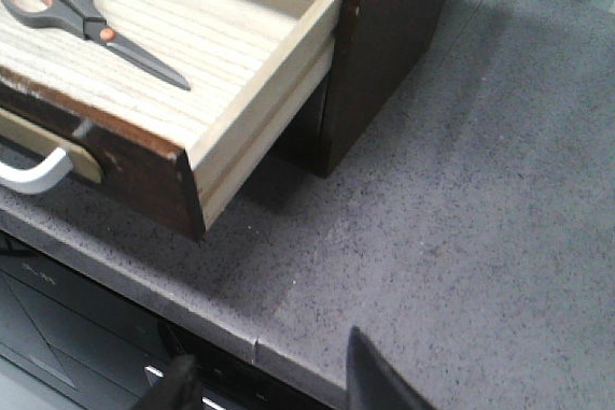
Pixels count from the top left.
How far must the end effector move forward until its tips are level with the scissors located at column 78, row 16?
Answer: 334 mm
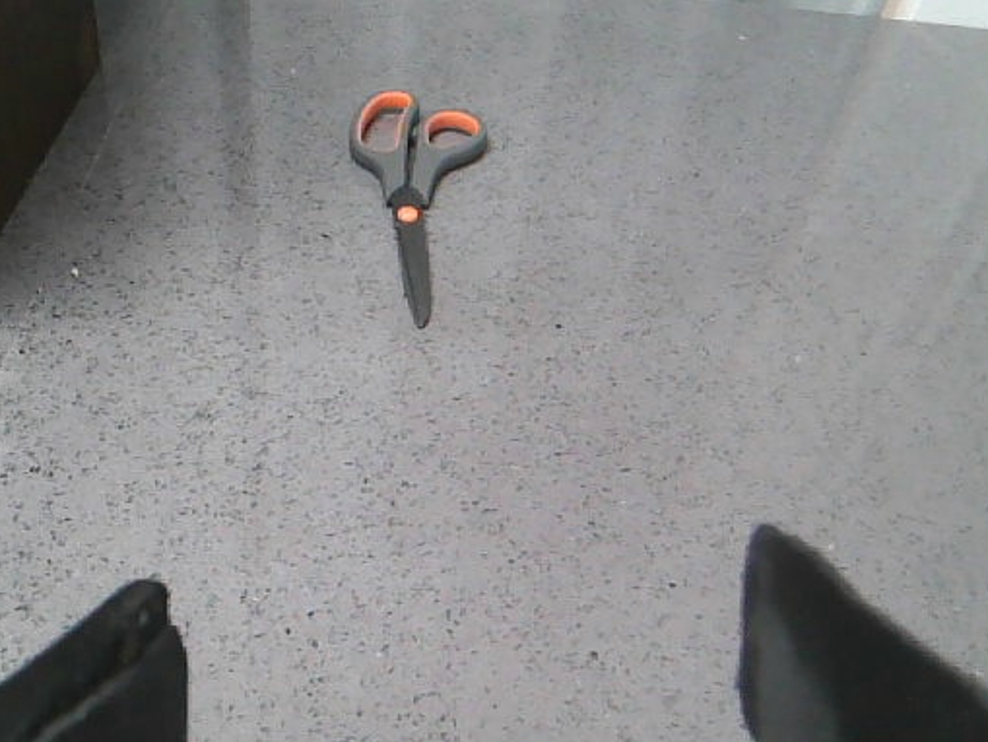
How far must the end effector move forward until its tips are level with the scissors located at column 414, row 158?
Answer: 447 mm
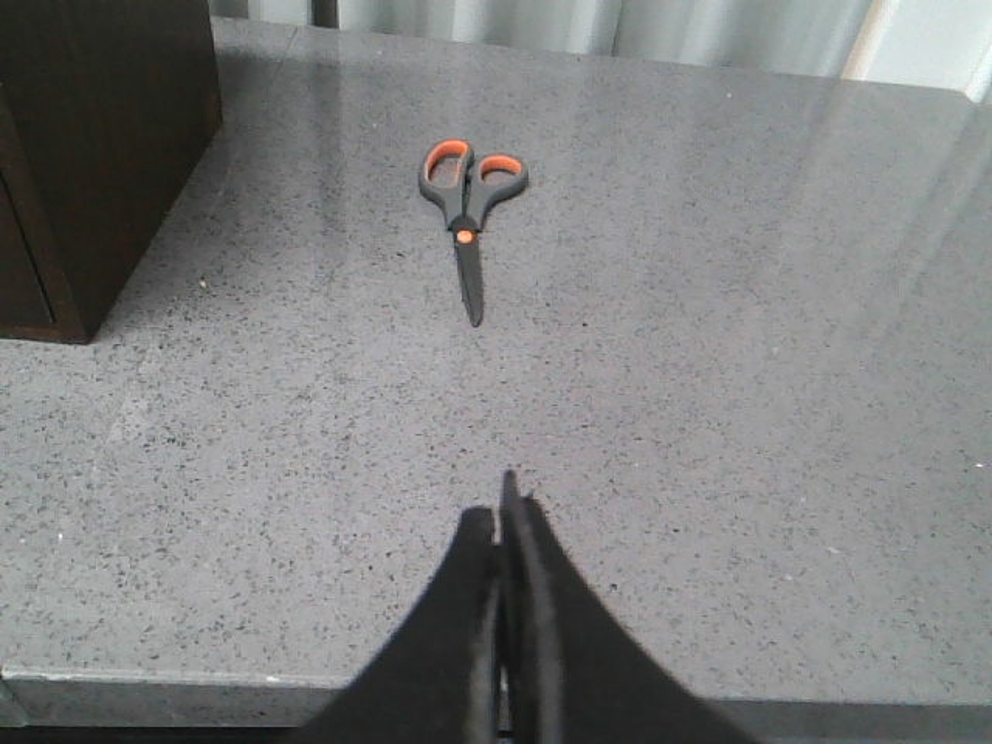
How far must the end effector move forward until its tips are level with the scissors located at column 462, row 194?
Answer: 434 mm
